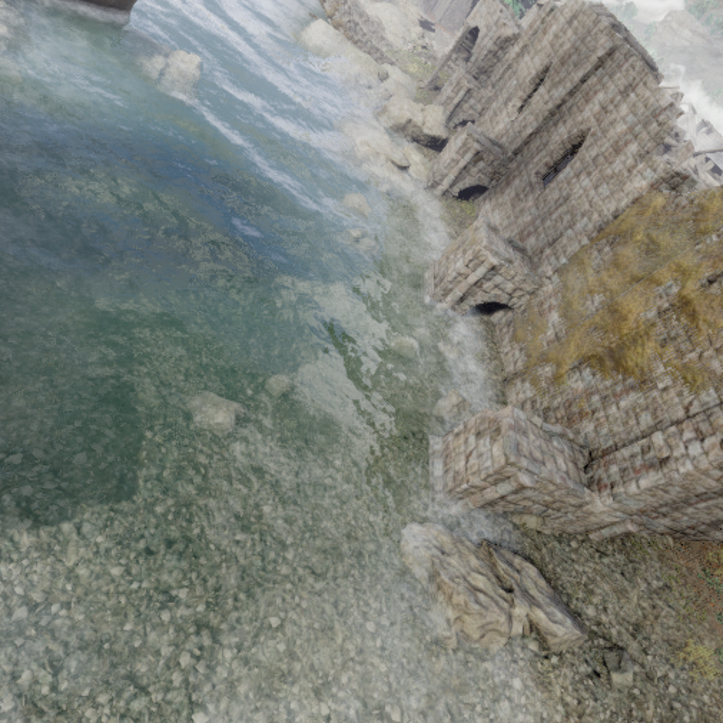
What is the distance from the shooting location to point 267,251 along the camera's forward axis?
57.7 feet

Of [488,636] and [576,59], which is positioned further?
[576,59]

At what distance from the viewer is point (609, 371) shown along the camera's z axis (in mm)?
13990

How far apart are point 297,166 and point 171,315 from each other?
11.9 meters

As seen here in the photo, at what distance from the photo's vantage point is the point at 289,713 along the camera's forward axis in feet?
28.4

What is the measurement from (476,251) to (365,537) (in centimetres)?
1143

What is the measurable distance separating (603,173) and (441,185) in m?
9.65

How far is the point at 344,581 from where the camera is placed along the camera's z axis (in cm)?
1073

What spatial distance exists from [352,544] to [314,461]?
2.40 m

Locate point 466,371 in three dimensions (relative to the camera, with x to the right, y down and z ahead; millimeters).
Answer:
(4140, 403, 17688)

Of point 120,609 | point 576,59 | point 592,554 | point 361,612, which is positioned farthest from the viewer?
point 576,59

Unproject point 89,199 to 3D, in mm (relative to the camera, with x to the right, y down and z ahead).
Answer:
(-8342, -4984, 14838)

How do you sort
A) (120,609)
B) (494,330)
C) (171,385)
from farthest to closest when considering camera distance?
(494,330)
(171,385)
(120,609)

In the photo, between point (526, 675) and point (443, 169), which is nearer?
point (526, 675)

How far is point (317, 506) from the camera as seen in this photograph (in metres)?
11.7

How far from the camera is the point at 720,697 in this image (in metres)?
11.4

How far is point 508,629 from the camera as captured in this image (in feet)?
34.2

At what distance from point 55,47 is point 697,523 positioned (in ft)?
89.6

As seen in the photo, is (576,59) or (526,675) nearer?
(526,675)

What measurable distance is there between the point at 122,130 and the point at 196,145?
2.81m

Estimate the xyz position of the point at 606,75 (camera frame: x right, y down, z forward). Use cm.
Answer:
(1123, -1305, 2051)

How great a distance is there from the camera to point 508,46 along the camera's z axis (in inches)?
1295

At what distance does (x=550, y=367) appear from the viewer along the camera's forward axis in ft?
52.6
